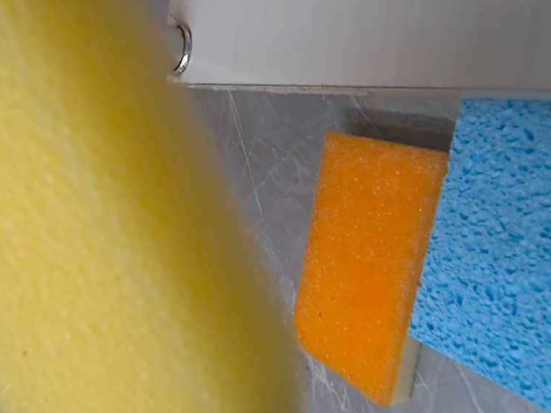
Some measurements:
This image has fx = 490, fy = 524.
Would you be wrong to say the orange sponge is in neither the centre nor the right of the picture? yes
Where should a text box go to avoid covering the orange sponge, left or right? left
